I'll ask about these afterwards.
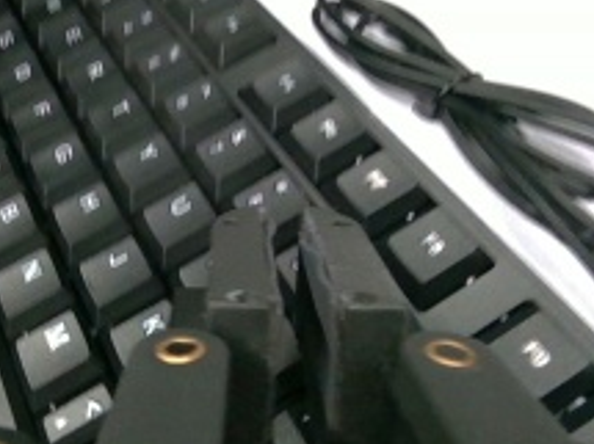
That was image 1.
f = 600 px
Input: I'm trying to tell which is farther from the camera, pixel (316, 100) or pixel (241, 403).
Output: pixel (316, 100)
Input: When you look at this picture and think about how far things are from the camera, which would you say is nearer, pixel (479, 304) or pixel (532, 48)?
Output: pixel (479, 304)
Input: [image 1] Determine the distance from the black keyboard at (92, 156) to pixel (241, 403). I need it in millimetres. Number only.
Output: 106
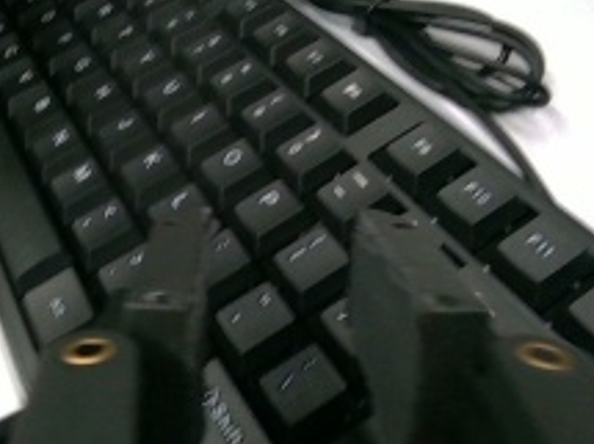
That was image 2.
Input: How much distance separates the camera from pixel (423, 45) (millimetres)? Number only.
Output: 203
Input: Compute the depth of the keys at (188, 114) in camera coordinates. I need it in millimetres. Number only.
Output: 182
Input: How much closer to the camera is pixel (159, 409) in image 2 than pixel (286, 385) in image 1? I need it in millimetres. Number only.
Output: 28
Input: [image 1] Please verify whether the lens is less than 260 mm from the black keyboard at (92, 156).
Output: yes
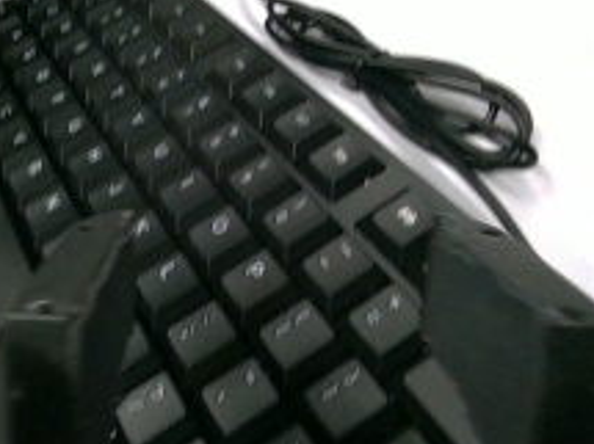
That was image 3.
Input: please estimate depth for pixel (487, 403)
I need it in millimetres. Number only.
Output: 86
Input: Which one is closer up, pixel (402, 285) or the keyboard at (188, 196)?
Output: pixel (402, 285)
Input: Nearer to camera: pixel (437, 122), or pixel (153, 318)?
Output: pixel (153, 318)
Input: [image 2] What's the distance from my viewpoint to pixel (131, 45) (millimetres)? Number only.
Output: 201
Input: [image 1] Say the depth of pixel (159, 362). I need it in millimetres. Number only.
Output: 63
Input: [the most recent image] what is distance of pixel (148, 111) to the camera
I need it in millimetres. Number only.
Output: 199
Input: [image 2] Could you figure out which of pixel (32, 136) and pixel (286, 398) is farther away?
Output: pixel (32, 136)
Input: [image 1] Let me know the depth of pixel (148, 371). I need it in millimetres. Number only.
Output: 62
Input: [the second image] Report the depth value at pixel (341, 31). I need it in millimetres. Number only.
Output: 224
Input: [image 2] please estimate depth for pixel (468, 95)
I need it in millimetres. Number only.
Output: 191
